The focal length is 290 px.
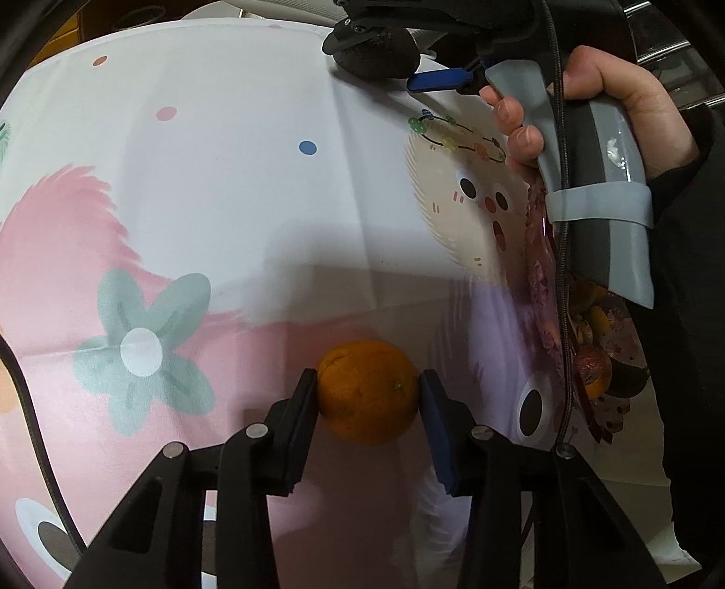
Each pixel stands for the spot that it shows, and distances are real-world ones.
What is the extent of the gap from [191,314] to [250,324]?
2.7 cm

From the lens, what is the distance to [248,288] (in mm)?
122

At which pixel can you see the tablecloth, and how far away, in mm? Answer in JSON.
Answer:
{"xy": [226, 175], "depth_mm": 125}

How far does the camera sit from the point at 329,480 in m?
0.121

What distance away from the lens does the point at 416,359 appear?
0.155m

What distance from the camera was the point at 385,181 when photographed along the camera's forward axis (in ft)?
0.554

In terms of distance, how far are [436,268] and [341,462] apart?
124mm

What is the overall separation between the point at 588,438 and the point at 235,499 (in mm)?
426

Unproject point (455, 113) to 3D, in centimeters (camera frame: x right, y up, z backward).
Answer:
(8.8, 17.6, -22.8)

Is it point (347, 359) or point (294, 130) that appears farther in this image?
point (294, 130)

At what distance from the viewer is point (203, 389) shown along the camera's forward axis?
10.5cm

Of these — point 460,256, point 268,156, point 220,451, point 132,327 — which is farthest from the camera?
point 460,256

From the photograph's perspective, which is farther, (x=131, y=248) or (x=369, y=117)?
(x=369, y=117)

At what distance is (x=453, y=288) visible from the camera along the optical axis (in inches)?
6.99

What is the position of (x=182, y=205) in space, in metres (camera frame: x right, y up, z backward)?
(-0.085, 0.043, -0.113)

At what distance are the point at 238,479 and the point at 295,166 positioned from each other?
14.4 centimetres

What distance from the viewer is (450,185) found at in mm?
197

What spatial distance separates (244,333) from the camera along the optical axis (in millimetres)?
118
